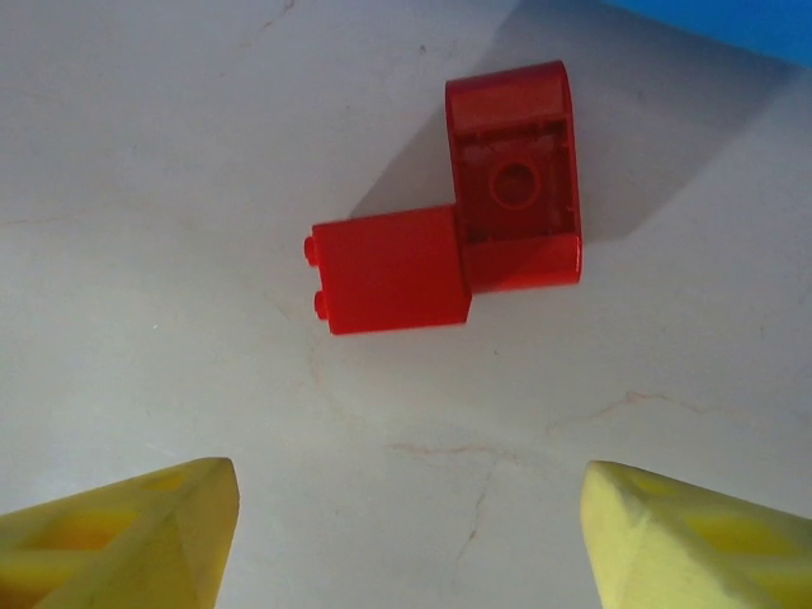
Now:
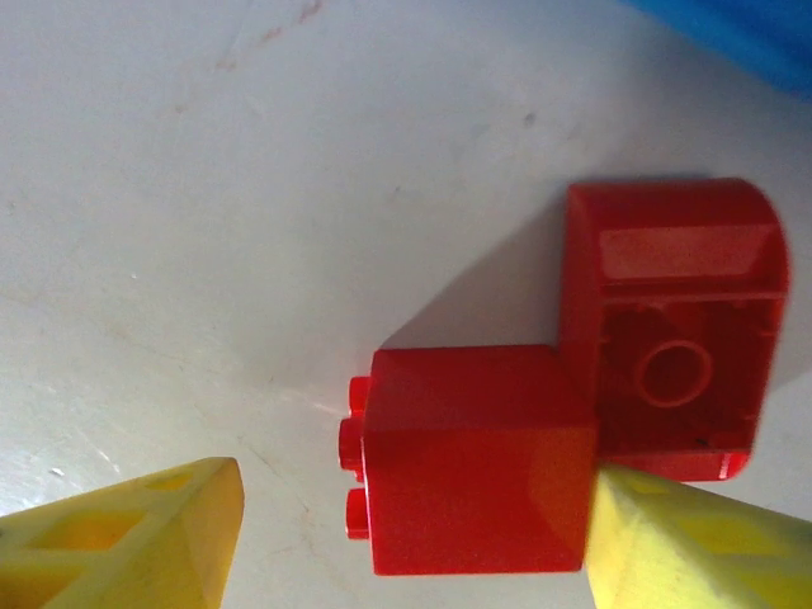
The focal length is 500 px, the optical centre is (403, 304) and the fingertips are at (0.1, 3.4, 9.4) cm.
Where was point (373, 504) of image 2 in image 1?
[324, 282]
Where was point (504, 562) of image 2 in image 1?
[412, 318]
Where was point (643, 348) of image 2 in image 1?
[492, 167]
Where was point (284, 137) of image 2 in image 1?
[279, 82]
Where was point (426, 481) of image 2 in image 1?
[353, 261]
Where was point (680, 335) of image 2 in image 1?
[516, 158]
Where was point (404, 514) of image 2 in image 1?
[342, 286]
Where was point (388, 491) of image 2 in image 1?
[331, 270]
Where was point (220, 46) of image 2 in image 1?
[241, 34]
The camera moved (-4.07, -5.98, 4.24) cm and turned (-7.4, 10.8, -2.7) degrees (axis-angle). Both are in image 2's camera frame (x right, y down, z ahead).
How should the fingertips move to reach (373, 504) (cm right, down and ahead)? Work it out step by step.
Match in image 1: (324, 282)
Lens distortion: small
Corrected for the turn = (324, 282) rotated by (7.4, -10.8, 2.7) degrees = (224, 207)
Parallax in y = 207 - 504 = -297 px
Pixels from centre = 207 - 304 = -97 px
Depth = (focal length * move down - pixels from centre * move ahead) / parallax = (500 * (-5.98) - (-97) * 4.24) / (-297) = (-2990 - (-411.28)) / (-297) = -2578.72 / (-297) = 8.7 cm
Right of the camera = (x - centre x) * depth / focal length = (373 - 403) * 8.7 / 500 = -0.5 cm
Down from the camera = (y - centre y) * depth / focal length = (504 - 304) * 8.7 / 500 = 3.5 cm
From the fingertips = (right, down, depth) - fingertips = (-0.5, 3.5, 8.7) - (0.1, 3.4, 9.4) = (-0.6, 0.1, -0.7) cm
Between the fingers? yes
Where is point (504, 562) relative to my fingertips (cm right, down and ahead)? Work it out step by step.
Match in image 1: (412, 318)
Lens distortion: small
Corrected for the turn = (412, 318) rotated by (7.4, -10.8, 2.7) degrees = (317, 251)
Parallax in y = 251 - 562 = -311 px
Pixels from centre = 251 - 304 = -53 px
Depth = (focal length * move down - pixels from centre * move ahead) / parallax = (500 * (-5.98) - (-53) * 4.24) / (-311) = (-2990 - (-224.72)) / (-311) = -2765.28 / (-311) = 8.9 cm
Right of the camera = (x - centre x) * depth / focal length = (504 - 403) * 8.9 / 500 = 1.8 cm
Down from the camera = (y - centre y) * depth / focal length = (562 - 304) * 8.9 / 500 = 4.6 cm
From the fingertips = (right, down, depth) - fingertips = (1.8, 4.6, 8.9) - (0.1, 3.4, 9.4) = (1.7, 1.2, -0.5) cm
Between the fingers? yes
